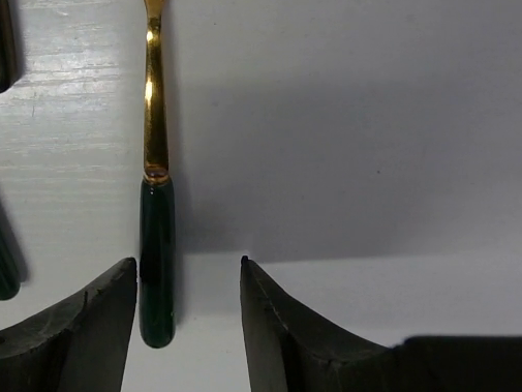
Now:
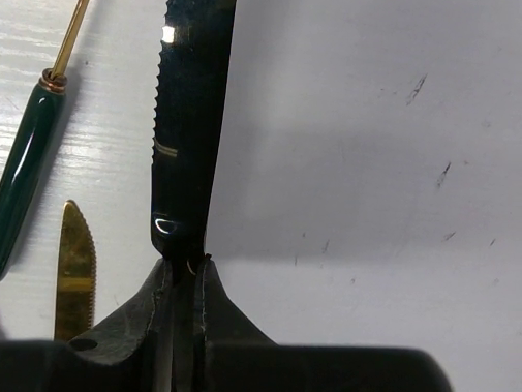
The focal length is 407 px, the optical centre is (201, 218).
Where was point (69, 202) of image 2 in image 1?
out of view
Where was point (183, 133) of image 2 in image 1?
moved
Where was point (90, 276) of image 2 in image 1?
out of view
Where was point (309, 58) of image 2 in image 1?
out of view
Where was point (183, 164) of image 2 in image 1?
moved
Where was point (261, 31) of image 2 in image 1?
out of view
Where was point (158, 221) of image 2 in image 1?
moved
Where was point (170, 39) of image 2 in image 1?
out of view
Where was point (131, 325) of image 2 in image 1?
on the gripper
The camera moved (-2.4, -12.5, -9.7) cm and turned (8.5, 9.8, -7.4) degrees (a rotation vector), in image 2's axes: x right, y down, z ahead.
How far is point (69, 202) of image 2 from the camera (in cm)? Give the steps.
Same point in image 1: out of view, so can't triangulate
Depth by eye: about 15.2 cm
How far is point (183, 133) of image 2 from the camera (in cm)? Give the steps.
Same point in image 1: it moved, so can't triangulate
Depth by eye: about 10.8 cm
